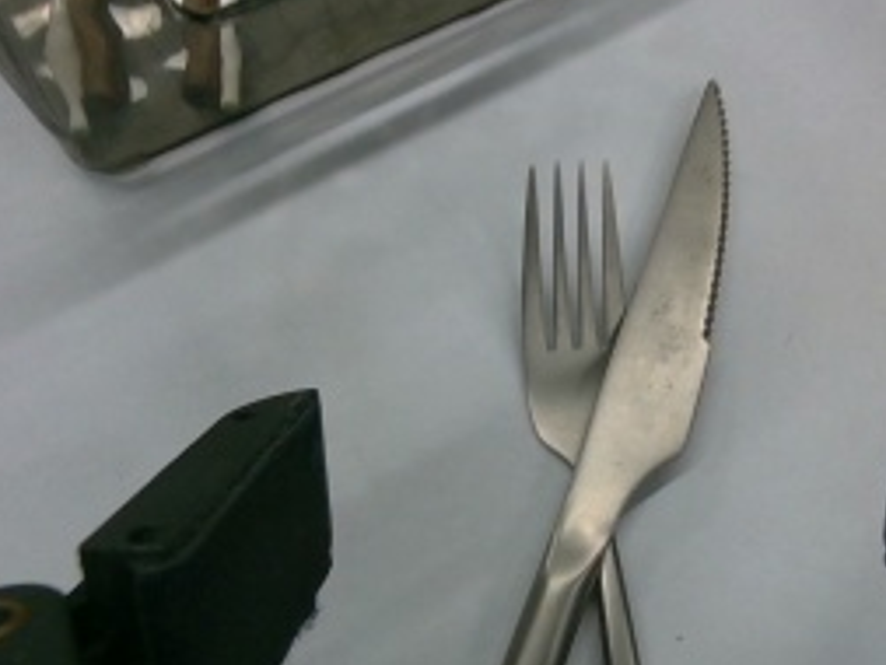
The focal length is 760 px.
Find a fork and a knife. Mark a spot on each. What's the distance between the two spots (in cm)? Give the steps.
Fork: pixel (569, 351), depth ≈ 17.0 cm
Knife: pixel (660, 355), depth ≈ 16.6 cm
Gap in the image plane ≈ 2.0 cm
Depth gap = 17.0 - 16.6 = 0.4 cm
Total distance = √(gap in the image plane² + depth gap²) = √(2.0² + 0.4²) = 2.0 cm
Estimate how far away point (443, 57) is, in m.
0.195
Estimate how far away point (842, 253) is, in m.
0.186
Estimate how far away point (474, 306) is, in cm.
17.4
